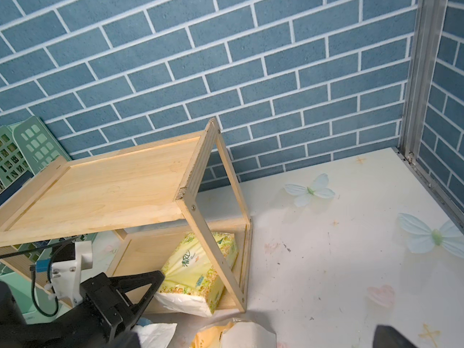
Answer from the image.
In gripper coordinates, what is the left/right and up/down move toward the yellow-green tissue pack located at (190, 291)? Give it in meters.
0.090m to the left, 0.183m down
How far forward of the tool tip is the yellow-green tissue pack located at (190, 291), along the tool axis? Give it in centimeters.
19.8cm
